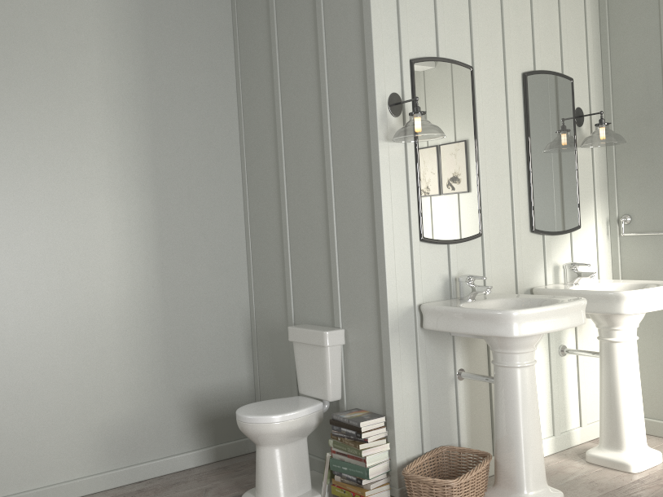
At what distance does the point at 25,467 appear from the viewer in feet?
11.0

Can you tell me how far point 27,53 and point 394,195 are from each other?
1.90 metres

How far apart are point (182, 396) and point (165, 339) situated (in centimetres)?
33

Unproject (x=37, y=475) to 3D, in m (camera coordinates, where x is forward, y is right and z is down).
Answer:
(3.40, -1.42, 1.10)

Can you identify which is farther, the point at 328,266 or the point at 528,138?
the point at 528,138

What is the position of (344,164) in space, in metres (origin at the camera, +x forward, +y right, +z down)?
(3.41, 0.06, -0.40)

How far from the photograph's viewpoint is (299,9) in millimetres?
3618

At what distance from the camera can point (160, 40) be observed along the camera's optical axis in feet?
12.6

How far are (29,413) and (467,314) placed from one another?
83.1 inches

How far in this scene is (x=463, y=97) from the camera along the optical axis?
139 inches

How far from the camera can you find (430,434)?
337 centimetres

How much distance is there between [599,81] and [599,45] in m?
0.21

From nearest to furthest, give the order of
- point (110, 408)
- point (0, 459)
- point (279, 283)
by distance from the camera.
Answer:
point (0, 459) < point (110, 408) < point (279, 283)

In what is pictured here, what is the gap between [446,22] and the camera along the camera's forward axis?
3.50 metres

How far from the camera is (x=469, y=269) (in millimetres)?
3571

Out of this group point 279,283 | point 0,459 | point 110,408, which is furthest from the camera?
point 279,283

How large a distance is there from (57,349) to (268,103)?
169 centimetres

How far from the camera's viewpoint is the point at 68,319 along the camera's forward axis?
3.50m

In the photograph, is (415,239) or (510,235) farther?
(510,235)

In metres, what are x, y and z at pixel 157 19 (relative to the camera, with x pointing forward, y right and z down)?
(3.82, -0.94, -1.24)

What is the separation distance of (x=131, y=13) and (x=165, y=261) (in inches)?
52.1

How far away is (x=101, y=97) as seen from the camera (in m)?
3.62
